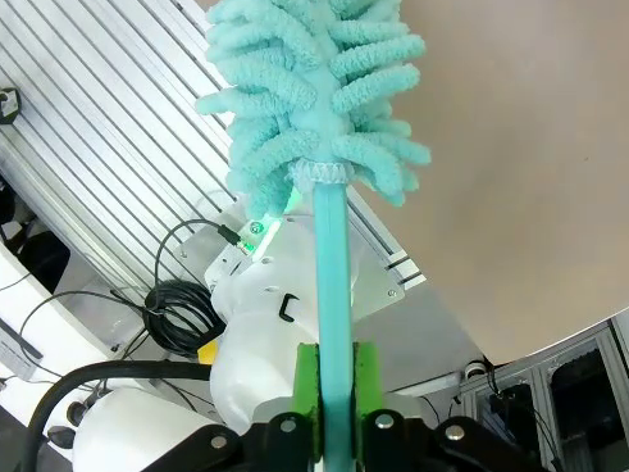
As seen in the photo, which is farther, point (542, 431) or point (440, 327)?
point (440, 327)

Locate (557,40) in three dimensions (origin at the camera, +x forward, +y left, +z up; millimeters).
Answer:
(290, -182, 145)

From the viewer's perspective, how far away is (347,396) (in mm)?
121

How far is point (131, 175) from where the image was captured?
596 mm

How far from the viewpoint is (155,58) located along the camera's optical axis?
0.500 metres

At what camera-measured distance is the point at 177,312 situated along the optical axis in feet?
2.311

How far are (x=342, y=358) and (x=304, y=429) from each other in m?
0.024

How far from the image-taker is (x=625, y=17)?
26.5 cm

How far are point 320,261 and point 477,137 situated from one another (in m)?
0.271

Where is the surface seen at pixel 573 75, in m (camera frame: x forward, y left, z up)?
(0.301, -0.199, 0.123)

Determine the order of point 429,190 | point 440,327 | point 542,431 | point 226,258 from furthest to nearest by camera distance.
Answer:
point 440,327
point 542,431
point 226,258
point 429,190

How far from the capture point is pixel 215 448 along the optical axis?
9.7 cm

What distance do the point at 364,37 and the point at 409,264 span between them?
487mm

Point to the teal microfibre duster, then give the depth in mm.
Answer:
(311, 59), 117 mm

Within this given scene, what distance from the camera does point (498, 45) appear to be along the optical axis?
30.4 centimetres

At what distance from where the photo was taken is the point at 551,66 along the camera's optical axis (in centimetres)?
30.2

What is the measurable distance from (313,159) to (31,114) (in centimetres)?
62.8

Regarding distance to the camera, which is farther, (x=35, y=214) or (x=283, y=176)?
(x=35, y=214)
